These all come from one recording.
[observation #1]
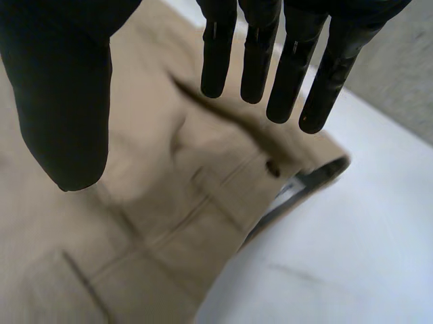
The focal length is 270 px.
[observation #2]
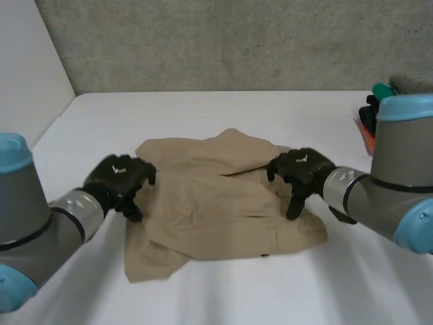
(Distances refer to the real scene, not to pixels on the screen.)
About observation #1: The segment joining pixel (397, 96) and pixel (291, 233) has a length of 0.491m.
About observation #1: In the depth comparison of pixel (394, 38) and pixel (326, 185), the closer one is pixel (326, 185).
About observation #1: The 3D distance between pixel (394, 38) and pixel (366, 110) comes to 0.149m.
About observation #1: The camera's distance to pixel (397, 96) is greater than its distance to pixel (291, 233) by 0.325m.
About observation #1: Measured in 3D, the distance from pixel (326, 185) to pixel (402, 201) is 0.114m.
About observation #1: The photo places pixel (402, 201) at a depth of 0.316m.
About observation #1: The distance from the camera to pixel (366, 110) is 0.544m.
